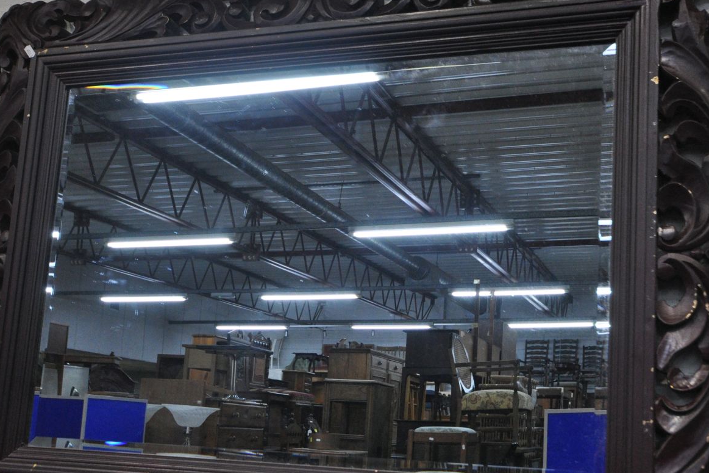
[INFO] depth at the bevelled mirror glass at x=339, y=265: 1.7 meters
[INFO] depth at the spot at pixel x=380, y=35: 1.7 meters
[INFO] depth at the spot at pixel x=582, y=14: 1.6 meters
